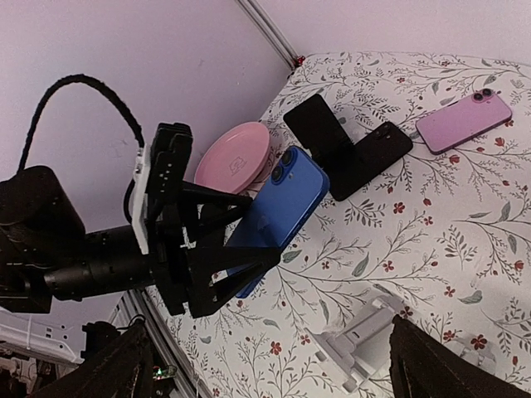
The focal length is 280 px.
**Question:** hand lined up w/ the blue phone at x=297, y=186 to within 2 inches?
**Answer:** yes

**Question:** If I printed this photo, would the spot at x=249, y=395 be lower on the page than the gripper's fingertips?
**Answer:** Yes.

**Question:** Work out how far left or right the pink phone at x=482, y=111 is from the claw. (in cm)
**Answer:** I'd say 31.1 centimetres to the right.

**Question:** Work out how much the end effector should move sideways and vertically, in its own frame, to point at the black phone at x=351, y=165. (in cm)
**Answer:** Move the gripper 13.0 centimetres to the right and 4.7 centimetres down.

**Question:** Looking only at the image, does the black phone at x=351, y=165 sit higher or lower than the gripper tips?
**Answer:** In the image, the black phone at x=351, y=165 appears higher than the gripper tips.

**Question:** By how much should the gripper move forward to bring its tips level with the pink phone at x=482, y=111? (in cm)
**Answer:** Around 27.1 centimetres to go.

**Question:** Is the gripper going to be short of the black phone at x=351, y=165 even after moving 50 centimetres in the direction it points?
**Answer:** no

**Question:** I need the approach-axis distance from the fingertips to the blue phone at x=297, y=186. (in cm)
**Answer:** I'd say 15.3 centimetres.

